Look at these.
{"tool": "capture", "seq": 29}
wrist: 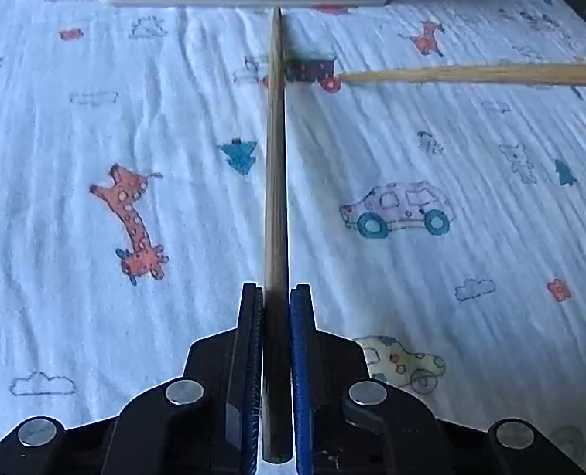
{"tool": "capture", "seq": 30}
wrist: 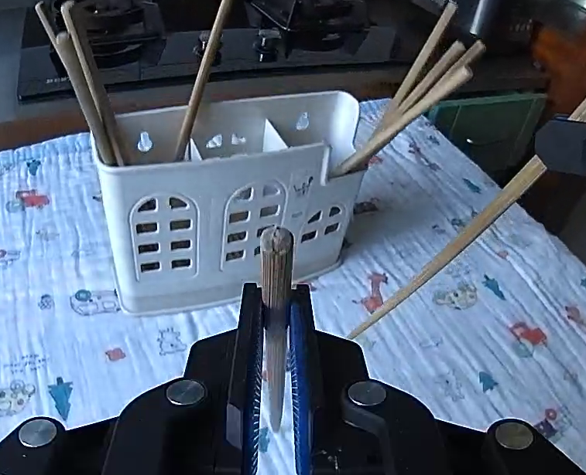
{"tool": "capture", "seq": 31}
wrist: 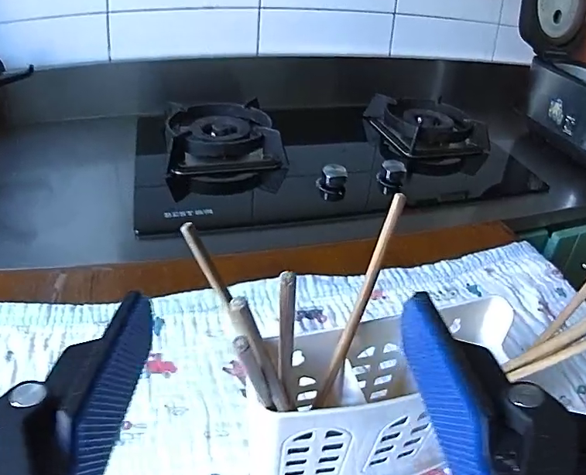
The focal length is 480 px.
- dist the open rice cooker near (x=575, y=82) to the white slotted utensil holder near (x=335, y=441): 92.8 centimeters
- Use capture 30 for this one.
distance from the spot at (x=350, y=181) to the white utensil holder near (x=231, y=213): 9.6 centimeters
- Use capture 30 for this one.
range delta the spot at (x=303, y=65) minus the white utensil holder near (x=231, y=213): 46.3 centimeters
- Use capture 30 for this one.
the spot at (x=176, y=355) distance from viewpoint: 33.1 centimeters
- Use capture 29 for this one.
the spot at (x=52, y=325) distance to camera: 14.6 centimeters
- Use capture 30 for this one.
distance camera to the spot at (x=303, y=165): 31.0 centimeters
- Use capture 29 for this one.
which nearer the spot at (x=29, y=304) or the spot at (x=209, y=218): the spot at (x=29, y=304)
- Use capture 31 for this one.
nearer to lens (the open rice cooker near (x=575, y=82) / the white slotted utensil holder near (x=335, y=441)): the white slotted utensil holder
